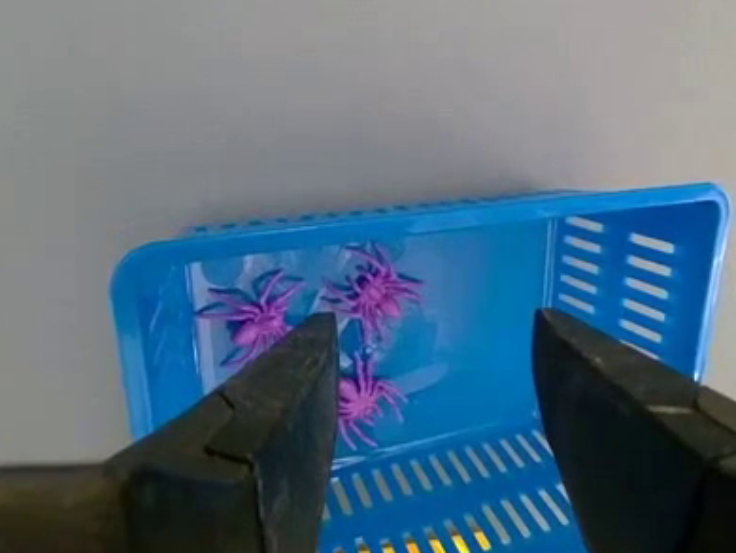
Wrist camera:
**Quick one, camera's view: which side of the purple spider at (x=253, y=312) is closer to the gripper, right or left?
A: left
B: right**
B

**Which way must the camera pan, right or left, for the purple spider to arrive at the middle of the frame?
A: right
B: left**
B

